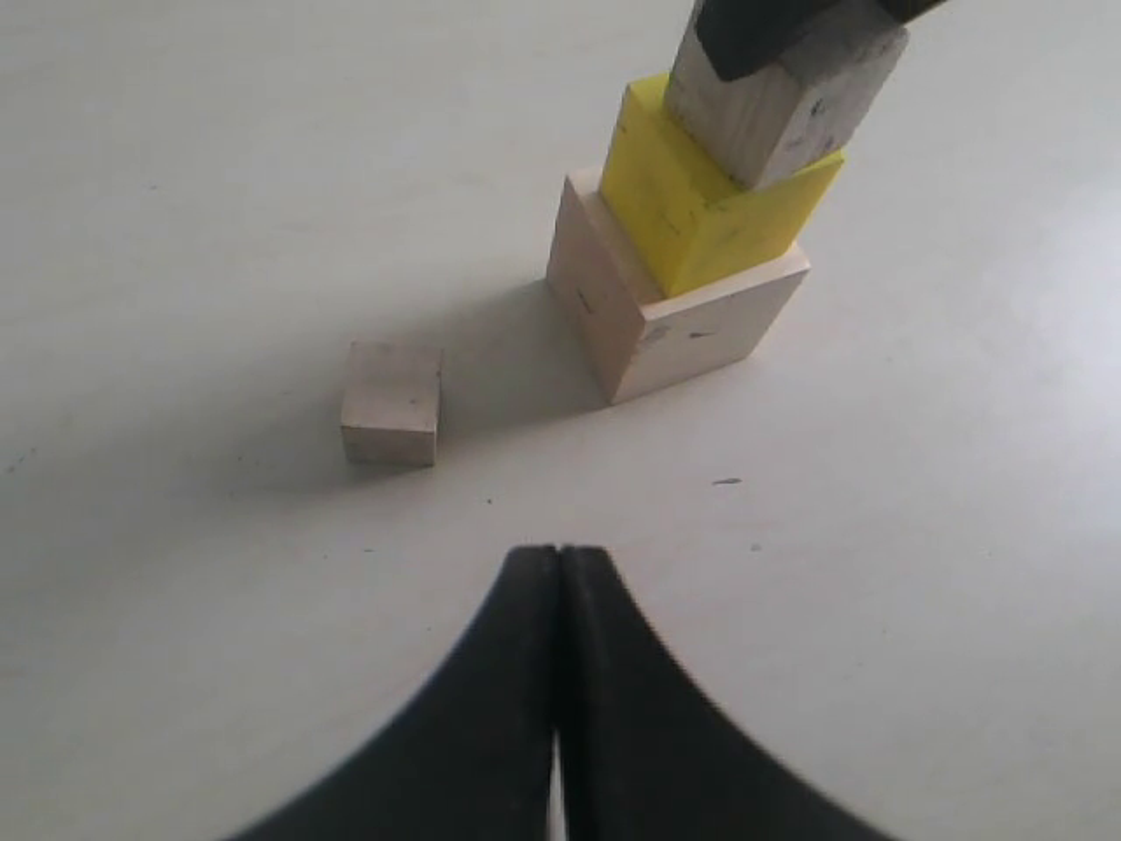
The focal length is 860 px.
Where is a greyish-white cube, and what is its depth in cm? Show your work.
Location: (391, 402)
Edges: (386, 464), (395, 345)
Size in pixels = √((395 - 386)² + (464 - 345)²) = 119 px
True size ≈ 5.3 cm
Depth = focal length × true size / size in pixels = 860 × 5.3 / 119 = 38.3 cm
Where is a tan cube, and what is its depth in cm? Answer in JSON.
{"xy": [648, 342], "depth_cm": 35.9}
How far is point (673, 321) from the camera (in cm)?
35.0
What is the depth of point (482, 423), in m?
0.397
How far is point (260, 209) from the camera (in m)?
0.437
